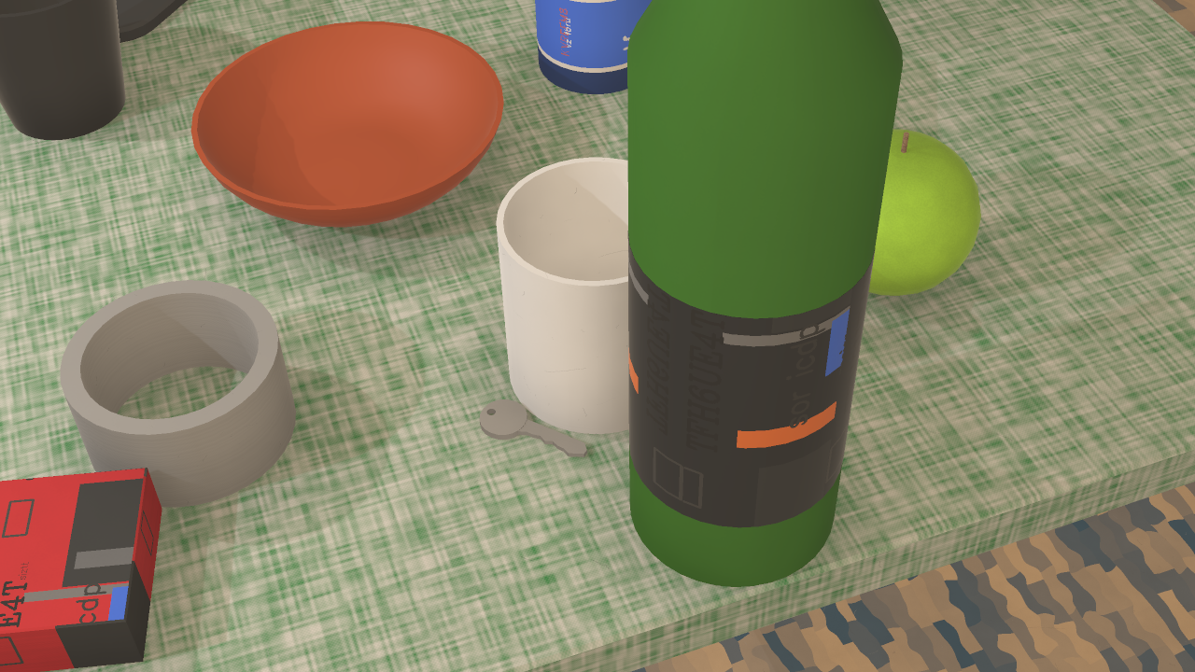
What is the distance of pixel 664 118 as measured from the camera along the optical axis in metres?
0.467

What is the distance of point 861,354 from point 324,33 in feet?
1.154

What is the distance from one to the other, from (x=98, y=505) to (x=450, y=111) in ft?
1.017

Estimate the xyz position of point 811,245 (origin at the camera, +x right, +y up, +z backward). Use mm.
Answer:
(69, 29, -488)

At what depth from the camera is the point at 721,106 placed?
453 millimetres

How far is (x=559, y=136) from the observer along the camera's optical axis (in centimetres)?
83.1

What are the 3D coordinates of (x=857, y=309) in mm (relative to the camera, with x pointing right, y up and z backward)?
(92, 9, -532)

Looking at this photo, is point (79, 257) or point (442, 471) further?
point (79, 257)

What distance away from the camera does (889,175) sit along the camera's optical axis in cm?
68.9

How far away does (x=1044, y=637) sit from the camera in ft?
4.304

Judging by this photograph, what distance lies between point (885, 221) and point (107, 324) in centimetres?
35.2

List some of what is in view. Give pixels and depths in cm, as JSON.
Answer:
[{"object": "key", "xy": [518, 423], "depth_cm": 67.9}, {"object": "bowl", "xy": [348, 122], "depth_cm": 83.6}]

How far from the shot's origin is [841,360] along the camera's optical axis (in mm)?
543

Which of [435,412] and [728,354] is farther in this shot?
[435,412]

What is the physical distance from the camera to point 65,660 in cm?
59.1

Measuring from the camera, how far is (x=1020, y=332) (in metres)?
0.718

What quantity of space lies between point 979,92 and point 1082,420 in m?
0.247
